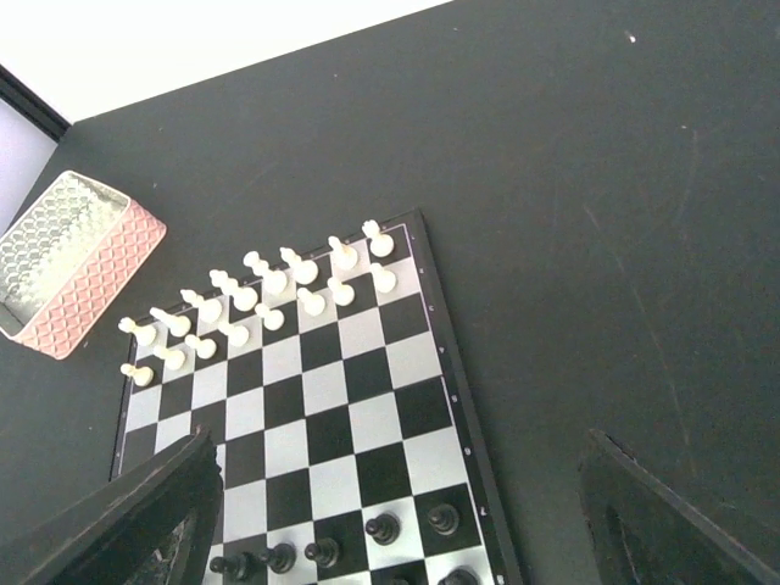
I'm aiming for the board at (339, 417): left or right from here? Answer: left
to reach the small black pawn at (323, 551) the gripper should move how much each direction in its frame
Measure in meters. Positive means right and up and forward. Answer: [-0.038, -0.165, +0.097]
How far forward until the jaws are level with the board at (339, 417)? Measure in meters. Answer: 0.167
